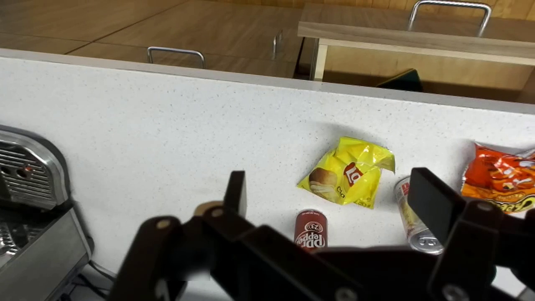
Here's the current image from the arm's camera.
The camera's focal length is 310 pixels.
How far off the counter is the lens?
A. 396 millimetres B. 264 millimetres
A.

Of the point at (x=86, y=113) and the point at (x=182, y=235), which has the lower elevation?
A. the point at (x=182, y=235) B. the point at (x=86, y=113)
B.

